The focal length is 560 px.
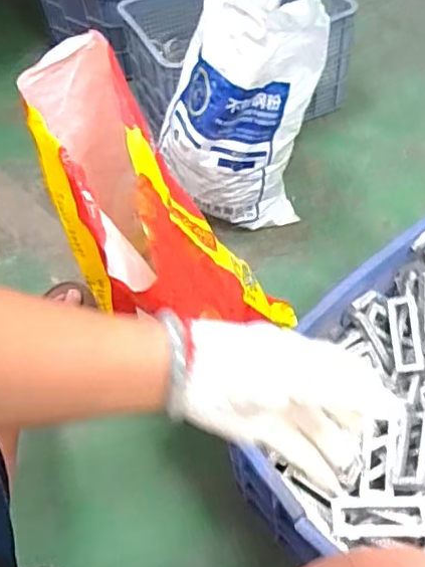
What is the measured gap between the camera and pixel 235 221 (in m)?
1.221

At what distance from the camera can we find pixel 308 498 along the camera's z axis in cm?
73.6

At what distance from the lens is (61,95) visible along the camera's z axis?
0.739 metres

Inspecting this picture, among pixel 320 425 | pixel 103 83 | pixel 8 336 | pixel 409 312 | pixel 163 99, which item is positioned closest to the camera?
pixel 8 336

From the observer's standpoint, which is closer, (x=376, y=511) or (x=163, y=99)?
(x=376, y=511)

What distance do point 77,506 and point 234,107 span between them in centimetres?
71.8

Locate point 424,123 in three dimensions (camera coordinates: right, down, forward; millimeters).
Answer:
(565, -428, 1428)

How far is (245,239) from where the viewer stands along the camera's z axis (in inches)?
49.19

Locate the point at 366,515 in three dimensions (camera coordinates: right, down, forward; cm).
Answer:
(18.6, 27.6, 68.4)

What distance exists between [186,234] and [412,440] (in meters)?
0.420

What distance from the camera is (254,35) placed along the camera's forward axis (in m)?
0.925

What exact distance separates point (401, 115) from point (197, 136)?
2.193ft

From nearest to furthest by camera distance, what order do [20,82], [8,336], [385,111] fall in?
1. [8,336]
2. [20,82]
3. [385,111]

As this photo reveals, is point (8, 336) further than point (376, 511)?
No

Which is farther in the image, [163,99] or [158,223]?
[163,99]

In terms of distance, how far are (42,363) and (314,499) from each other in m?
0.526

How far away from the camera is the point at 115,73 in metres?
0.694

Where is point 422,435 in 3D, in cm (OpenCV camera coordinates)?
(28.2, 20.2, 74.8)

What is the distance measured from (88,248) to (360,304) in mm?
407

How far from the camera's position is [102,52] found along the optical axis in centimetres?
71.9

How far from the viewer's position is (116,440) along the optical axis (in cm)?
97.7

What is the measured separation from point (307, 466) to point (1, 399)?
220mm

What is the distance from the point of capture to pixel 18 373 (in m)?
0.315
